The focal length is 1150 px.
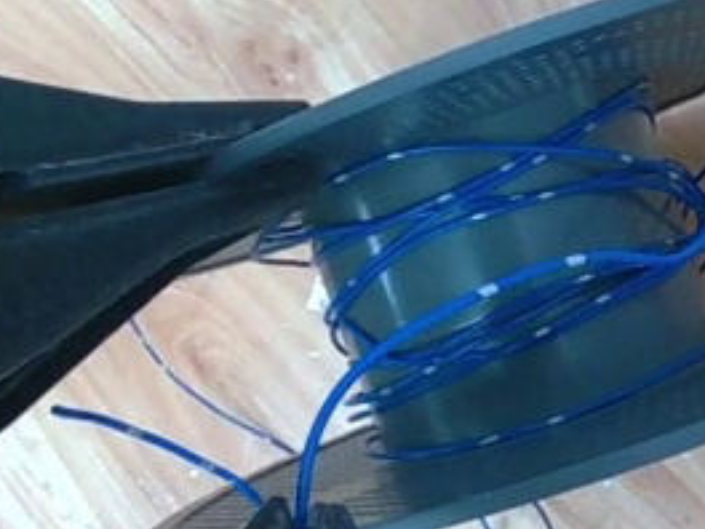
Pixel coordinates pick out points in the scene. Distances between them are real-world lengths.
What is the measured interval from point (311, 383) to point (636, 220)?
0.210m

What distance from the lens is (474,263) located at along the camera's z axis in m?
0.214

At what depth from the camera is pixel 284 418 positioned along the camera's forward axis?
41.5cm

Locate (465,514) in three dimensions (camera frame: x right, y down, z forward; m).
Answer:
(0.018, 0.039, 0.178)

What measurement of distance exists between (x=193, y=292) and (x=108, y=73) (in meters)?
0.095

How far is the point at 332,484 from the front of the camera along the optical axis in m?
0.219

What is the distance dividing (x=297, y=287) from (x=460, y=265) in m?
0.203

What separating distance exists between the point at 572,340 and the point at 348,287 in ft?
0.152

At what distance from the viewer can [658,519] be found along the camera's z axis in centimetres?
35.0

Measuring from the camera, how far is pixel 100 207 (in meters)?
0.165

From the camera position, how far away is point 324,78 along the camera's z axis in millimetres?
412

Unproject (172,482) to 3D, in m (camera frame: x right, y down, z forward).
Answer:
(-0.069, 0.084, 0.438)

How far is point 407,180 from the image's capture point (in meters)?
0.215

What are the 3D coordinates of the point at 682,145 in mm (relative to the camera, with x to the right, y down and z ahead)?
(99, -35, 351)

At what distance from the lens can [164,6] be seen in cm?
44.6

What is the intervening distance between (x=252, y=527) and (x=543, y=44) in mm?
86

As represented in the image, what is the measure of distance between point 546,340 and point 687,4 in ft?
0.208

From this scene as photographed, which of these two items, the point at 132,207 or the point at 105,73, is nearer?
the point at 132,207

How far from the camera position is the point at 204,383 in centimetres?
43.2
